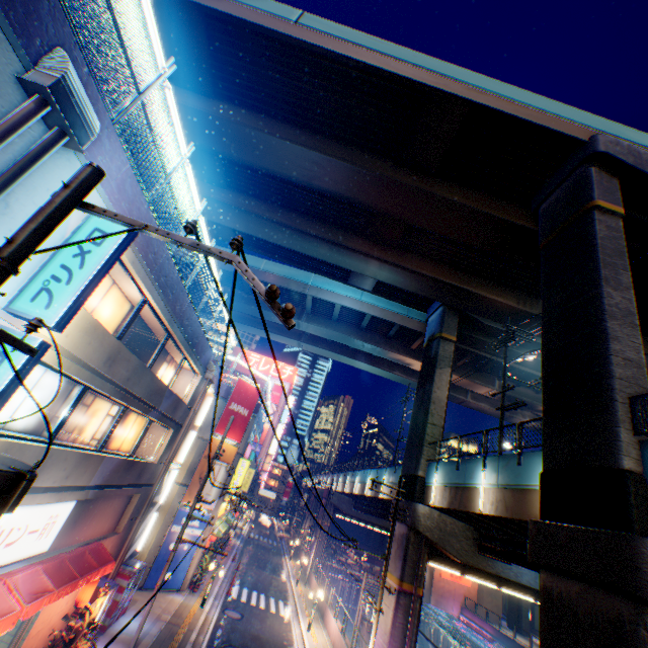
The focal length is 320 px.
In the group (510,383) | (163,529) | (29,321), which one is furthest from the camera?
(510,383)

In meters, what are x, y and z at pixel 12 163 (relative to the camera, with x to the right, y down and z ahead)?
(-4.80, -2.48, 5.00)

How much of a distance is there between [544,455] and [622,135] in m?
16.4

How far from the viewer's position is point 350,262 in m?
26.0

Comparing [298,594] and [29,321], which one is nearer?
[29,321]

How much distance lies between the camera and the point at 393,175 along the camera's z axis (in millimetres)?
18750

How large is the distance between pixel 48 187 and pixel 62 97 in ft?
5.09

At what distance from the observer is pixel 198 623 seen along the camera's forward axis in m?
17.6

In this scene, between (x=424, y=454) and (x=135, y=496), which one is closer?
(x=135, y=496)

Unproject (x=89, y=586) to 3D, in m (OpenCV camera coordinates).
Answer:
(-8.40, 9.42, 11.62)

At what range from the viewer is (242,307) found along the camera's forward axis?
36.4m

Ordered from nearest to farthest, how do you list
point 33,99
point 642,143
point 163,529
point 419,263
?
1. point 33,99
2. point 642,143
3. point 163,529
4. point 419,263

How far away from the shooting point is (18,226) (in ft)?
17.8

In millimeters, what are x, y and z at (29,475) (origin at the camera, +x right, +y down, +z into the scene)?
(-2099, 1080, 2312)

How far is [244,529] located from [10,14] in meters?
59.7

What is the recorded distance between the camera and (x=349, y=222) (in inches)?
960

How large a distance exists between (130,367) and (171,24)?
1785 cm

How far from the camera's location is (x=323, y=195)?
23156mm

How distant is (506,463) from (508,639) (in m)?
37.2

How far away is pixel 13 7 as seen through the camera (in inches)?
172

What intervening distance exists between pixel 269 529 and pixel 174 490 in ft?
163

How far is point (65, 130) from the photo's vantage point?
523 centimetres
